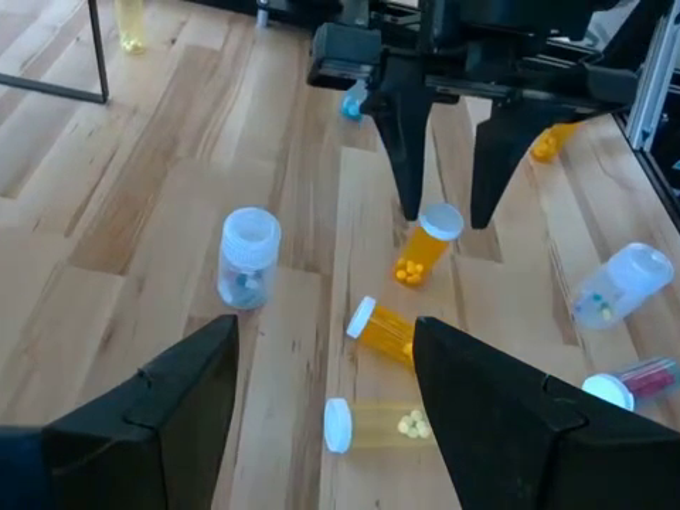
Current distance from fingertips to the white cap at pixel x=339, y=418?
0.14 m
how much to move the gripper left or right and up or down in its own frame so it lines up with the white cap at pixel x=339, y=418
0.01 m right; 0.10 m down
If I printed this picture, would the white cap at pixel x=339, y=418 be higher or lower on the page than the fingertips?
lower
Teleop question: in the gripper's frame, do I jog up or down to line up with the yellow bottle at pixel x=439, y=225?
down
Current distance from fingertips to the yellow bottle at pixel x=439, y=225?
0.19 m
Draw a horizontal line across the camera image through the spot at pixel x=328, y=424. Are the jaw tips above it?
yes
